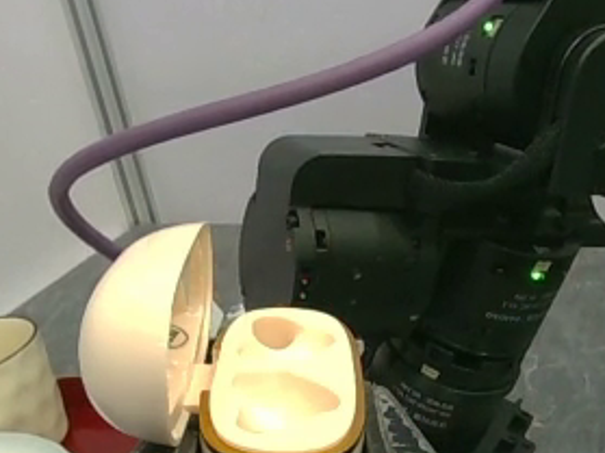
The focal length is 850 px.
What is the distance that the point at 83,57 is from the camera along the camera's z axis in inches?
39.31

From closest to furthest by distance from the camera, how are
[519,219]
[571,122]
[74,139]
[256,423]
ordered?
1. [256,423]
2. [571,122]
3. [519,219]
4. [74,139]

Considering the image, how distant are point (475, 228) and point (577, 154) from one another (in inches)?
1.63

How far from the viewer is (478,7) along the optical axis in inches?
10.47

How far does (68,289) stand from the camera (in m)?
0.885

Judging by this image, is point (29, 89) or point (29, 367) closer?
point (29, 367)

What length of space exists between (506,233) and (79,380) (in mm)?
434

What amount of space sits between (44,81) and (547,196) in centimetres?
77.0

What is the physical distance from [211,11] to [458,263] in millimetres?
677

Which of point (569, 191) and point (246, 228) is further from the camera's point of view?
point (246, 228)

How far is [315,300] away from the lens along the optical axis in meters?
0.277

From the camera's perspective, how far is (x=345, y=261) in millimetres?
278

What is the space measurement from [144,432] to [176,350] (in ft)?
0.041

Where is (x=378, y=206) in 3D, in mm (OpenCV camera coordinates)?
(25, -6, 288)

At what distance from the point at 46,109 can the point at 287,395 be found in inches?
35.15

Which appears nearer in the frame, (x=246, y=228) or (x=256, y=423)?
(x=256, y=423)

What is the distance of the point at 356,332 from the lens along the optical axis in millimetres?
289

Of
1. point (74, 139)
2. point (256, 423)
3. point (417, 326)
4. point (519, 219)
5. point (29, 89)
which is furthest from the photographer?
point (74, 139)

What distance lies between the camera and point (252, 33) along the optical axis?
907 mm

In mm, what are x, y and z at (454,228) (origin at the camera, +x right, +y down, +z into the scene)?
(52, 1, 295)

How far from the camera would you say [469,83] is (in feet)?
0.978

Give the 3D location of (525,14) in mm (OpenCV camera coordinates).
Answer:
(72, -68, 279)

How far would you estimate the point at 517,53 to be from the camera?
27.7cm
